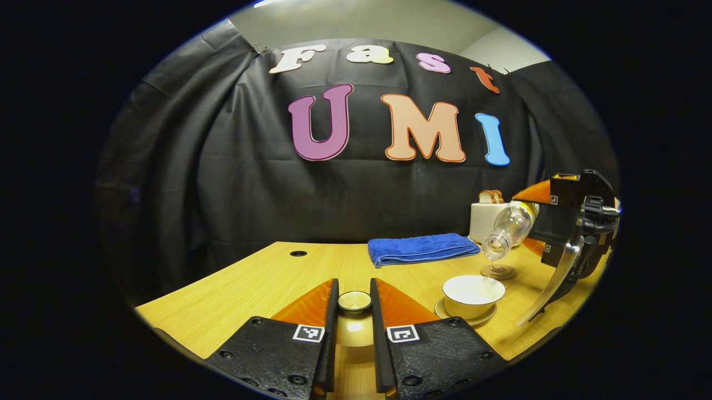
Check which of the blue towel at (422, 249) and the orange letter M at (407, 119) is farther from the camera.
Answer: the orange letter M
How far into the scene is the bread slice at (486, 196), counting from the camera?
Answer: 0.494 meters
